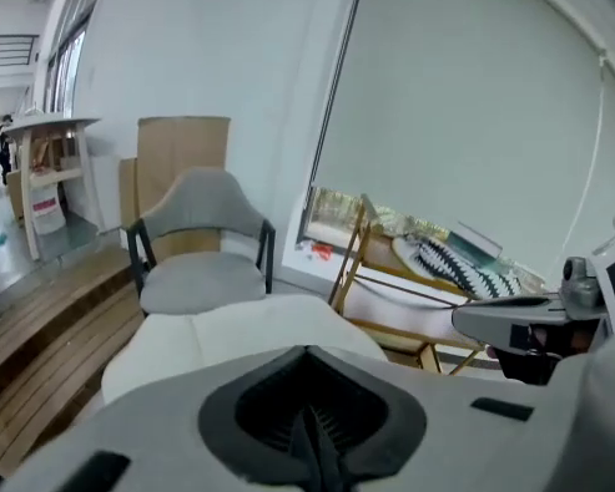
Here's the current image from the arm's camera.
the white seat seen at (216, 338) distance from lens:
48.9 cm
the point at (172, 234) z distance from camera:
92.2 cm
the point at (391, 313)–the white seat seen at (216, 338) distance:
61.2 cm
